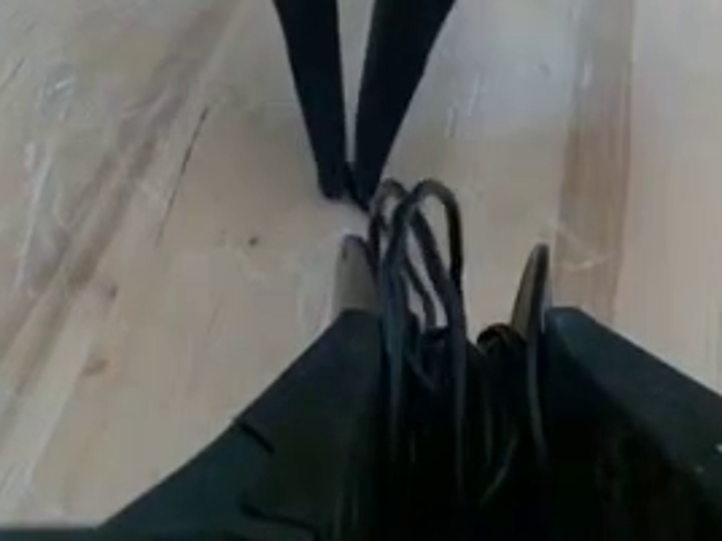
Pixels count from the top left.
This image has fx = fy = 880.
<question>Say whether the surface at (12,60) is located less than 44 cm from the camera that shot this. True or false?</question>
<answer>true</answer>
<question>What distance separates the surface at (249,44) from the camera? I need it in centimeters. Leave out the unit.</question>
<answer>22.2</answer>
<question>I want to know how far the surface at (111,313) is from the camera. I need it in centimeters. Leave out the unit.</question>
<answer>18.1</answer>
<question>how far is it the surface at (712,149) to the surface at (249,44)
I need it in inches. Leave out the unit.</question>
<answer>4.7</answer>
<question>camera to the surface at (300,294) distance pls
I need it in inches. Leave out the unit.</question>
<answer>7.3</answer>
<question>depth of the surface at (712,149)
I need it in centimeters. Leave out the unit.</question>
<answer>21.4</answer>
